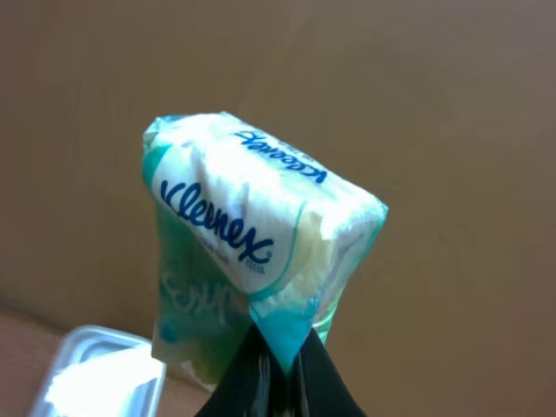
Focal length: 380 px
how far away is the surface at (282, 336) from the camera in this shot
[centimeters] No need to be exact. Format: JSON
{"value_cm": 8}
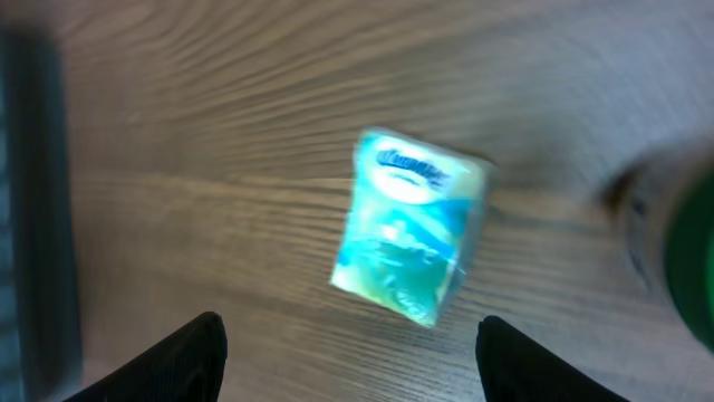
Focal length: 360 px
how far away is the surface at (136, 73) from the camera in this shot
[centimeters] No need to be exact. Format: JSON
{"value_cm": 26}
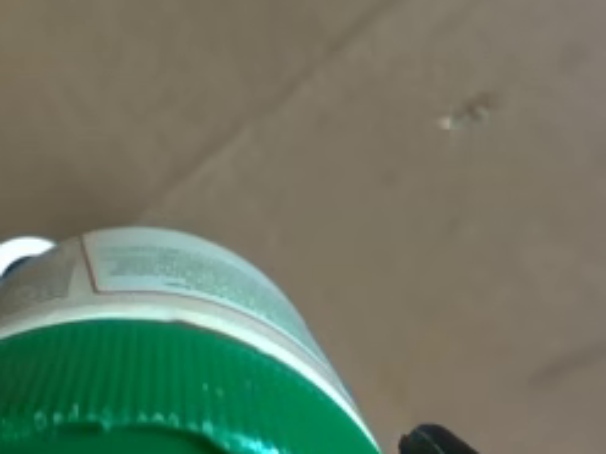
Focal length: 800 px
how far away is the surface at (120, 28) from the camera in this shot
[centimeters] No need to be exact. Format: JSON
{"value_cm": 30}
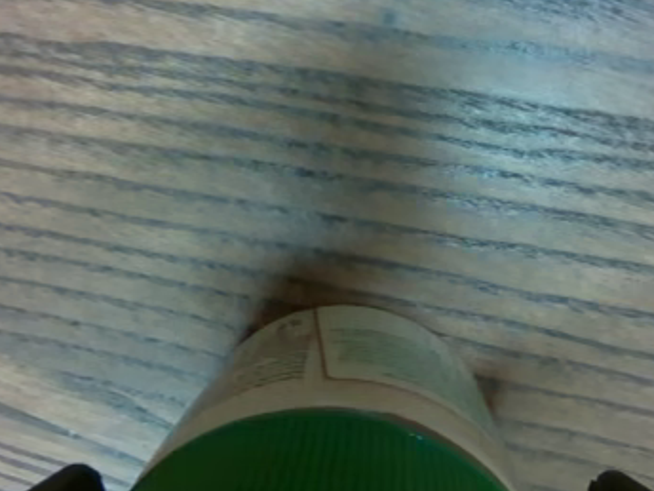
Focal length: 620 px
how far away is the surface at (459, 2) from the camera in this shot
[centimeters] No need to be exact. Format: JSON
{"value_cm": 13}
